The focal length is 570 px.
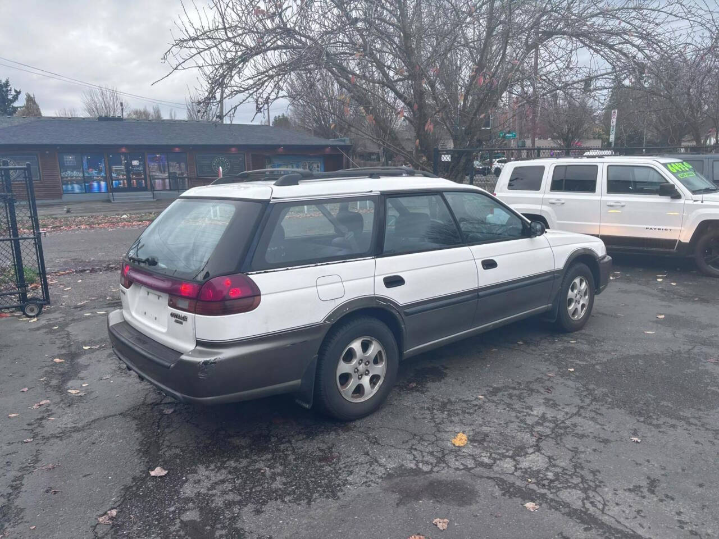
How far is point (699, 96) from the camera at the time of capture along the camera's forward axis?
11.4 metres

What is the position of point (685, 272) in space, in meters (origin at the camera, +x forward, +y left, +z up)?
(9.52, -5.44, -0.04)

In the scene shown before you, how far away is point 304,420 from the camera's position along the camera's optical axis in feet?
13.8

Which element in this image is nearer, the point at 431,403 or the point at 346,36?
the point at 431,403

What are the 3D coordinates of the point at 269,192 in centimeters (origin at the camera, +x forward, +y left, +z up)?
(388, 61, 53)

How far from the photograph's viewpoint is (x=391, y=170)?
16.7ft

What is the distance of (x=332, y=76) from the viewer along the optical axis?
9.89 m

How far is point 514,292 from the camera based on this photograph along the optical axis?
17.3 ft

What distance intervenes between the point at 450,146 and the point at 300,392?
41.7 feet

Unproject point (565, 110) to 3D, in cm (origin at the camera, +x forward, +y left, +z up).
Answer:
(1359, -491, 378)

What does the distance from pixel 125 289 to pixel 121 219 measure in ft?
56.6

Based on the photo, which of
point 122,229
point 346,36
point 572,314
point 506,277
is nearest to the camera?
point 506,277

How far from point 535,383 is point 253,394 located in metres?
2.52

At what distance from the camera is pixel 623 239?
945 cm

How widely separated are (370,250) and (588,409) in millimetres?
2056

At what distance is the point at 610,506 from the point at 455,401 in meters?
1.56

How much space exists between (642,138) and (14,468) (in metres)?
30.3

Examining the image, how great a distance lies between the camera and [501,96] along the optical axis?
10.2 metres

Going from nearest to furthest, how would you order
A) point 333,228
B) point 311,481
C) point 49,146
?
1. point 311,481
2. point 333,228
3. point 49,146

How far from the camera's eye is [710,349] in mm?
5656

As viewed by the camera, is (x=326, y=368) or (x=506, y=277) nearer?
(x=326, y=368)

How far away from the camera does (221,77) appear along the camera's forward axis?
888 centimetres

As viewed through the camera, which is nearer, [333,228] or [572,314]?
[333,228]
